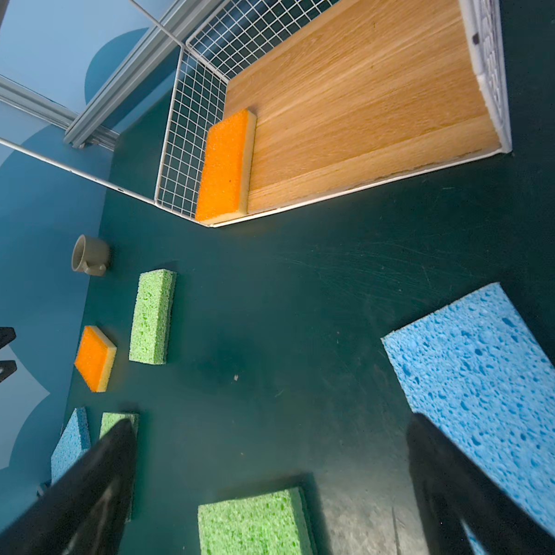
Q1. To tow the blue sponge at (478, 378) further from the centre of the photo, which side of it should the rope be tied to, left or right?
A1. right

Q2. If this were one lens of a stereo pair, which would show the larger disparity between left and right images: the orange sponge at (222, 201) or the blue sponge at (478, 378)?
A2. the blue sponge

Q3. With the origin at the orange sponge at (222, 201) and x increasing to the left in the image, is the blue sponge at (478, 378)'s x coordinate negative or positive?
A3. negative

Q4. Which has less clearance from the photo's top edge, the green sponge at (148, 343) or the orange sponge at (222, 201)?
A4. the orange sponge

Q5. If the blue sponge at (478, 378) and the orange sponge at (222, 201) swapped places, would the blue sponge at (478, 378) end up closer to the camera than it is now?
A5. no

